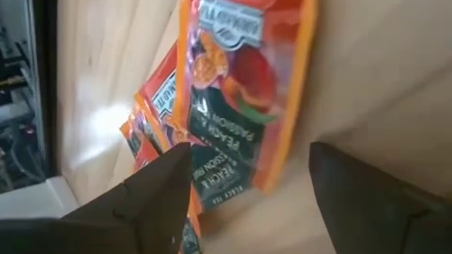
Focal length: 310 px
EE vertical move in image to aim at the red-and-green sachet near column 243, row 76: up
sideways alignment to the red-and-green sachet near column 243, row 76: 0.4 centimeters left
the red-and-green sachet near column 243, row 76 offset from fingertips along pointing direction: 1.3 centimeters
